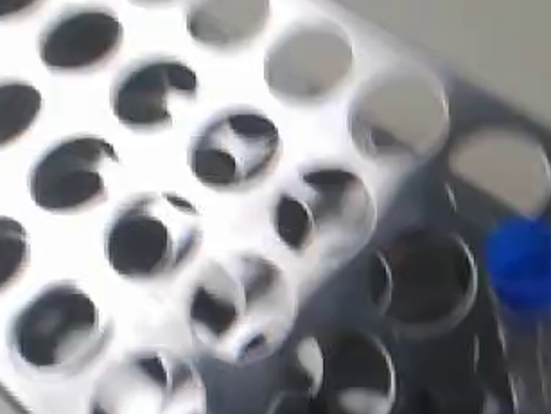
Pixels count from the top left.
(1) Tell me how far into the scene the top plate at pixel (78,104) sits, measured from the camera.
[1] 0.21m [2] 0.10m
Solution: [1]
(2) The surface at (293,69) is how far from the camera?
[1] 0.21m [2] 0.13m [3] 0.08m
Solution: [1]
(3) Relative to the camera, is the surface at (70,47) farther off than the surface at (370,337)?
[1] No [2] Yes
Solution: [2]
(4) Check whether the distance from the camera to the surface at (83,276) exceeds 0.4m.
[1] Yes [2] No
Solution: [2]
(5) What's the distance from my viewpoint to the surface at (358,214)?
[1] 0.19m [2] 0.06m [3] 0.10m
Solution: [1]
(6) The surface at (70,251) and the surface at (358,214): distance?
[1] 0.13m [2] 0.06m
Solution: [2]
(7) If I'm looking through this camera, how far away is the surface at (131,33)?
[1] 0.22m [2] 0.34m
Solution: [1]
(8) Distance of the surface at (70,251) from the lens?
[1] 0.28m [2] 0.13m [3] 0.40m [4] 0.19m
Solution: [4]
